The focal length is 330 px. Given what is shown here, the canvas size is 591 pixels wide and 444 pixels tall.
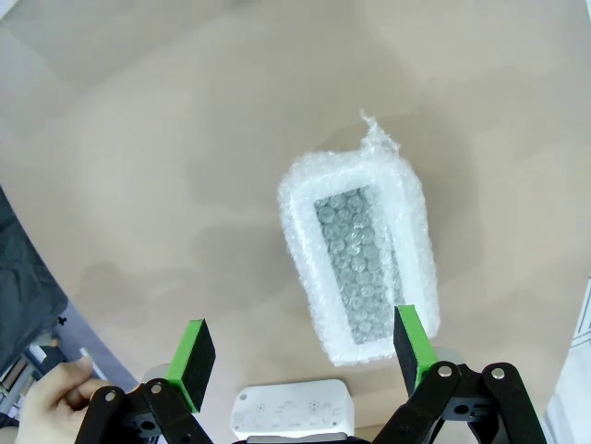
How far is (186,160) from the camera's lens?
246 millimetres

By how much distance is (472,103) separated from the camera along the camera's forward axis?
0.204 metres

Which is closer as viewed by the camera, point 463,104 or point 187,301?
point 463,104

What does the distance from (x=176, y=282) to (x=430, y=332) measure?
23.1cm

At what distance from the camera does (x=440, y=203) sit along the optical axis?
24.4 cm

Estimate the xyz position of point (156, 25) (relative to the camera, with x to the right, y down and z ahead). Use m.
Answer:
(-0.102, -0.144, 0.195)

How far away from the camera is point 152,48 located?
0.204 m

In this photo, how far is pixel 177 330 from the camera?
34.4 centimetres

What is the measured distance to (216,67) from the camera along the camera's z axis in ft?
0.689

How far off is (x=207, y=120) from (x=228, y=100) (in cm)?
2.2

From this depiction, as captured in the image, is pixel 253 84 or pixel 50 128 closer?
pixel 253 84

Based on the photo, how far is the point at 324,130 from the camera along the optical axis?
0.226 metres

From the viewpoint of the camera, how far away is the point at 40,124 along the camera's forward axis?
0.237 meters

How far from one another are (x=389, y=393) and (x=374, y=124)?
1.043ft

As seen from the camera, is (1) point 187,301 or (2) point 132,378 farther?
(2) point 132,378

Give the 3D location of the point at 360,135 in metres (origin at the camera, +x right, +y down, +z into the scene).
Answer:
(0.044, -0.064, 0.226)

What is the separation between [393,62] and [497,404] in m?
0.202
